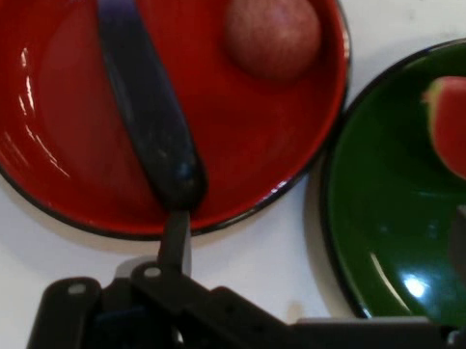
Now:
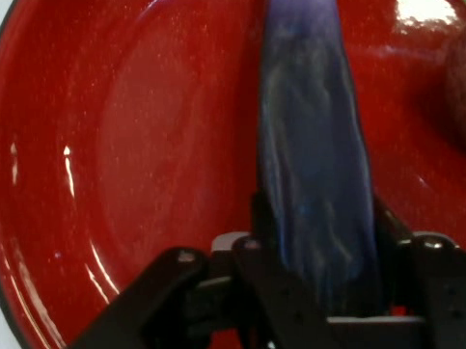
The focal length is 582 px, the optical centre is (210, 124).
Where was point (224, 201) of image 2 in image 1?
[111, 103]
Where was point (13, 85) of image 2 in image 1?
out of view
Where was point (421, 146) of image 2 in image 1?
[220, 70]
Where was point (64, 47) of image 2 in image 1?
[19, 22]
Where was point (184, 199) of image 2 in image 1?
[88, 103]
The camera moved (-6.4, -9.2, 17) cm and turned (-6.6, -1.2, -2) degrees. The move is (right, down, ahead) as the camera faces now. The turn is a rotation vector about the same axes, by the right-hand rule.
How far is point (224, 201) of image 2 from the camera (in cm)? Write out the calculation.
Match in image 1: (111, 103)
Lens distortion: small
Corrected for the turn = (111, 103) rotated by (6.6, 1.2, 2) degrees = (124, 32)
Shift in y = 32 - 201 = -169 px
Pixels from centre = 32 - 124 = -92 px
Depth = (focal length * move down - pixels from centre * move ahead) / shift = (582 * (-9.2) - (-92) * 17) / (-169) = (-5354.4 - (-1564)) / (-169) = -3790.4 / (-169) = 22.4 cm
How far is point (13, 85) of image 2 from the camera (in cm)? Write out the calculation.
Match in image 1: out of view, so can't triangulate
Estimated depth: about 21.2 cm
